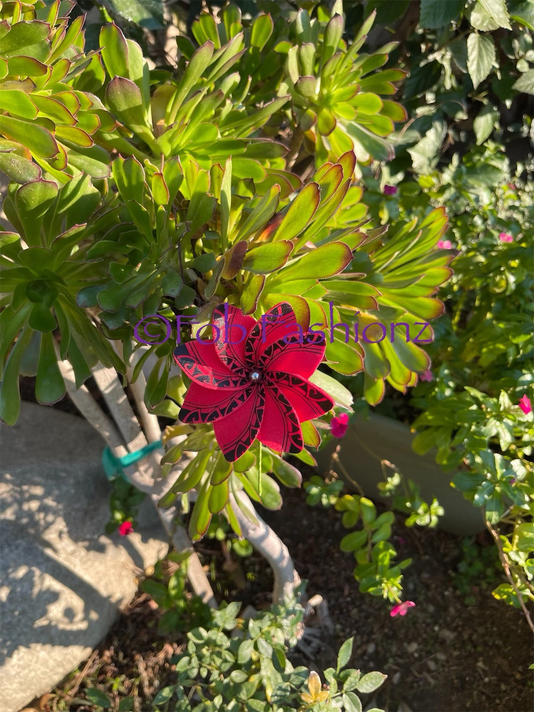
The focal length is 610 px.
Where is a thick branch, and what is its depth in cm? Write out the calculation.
Location: (131, 471)
Endpoints: (56, 347), (216, 604)
Apparent span = sqrt((216 - 56)^2 + (604 - 347)^2) = 303 px
Physical span ≈ 24.6 cm
Depth = focal length * physical span / apparent span = 610 * 24.6 / 303 = 49.5 cm
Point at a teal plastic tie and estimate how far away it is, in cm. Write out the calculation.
Location: (124, 461)
Endpoints: (104, 468), (162, 443)
Apparent span = sqrt((162 - 104)^2 + (468 - 443)^2) = 63 px
Physical span ≈ 5.4 cm
Depth = focal length * physical span / apparent span = 610 * 5.4 / 63 = 52.3 cm
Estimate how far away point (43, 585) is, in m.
0.557
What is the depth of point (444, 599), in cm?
66.8
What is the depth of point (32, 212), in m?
0.308
